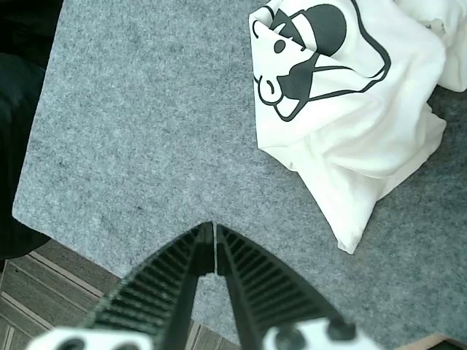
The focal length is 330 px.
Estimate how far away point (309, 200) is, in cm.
27.5
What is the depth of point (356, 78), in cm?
20.6
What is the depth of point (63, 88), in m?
0.357
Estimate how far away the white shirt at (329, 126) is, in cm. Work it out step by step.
Physical size ≈ 13.3 cm
Edge pixels: (256, 126), (445, 126)
Size in pixels = 445 − 256 = 189 px
Depth = focal length × physical size ÷ size in pixels = 330 × 13.3 ÷ 189 = 23.2 cm
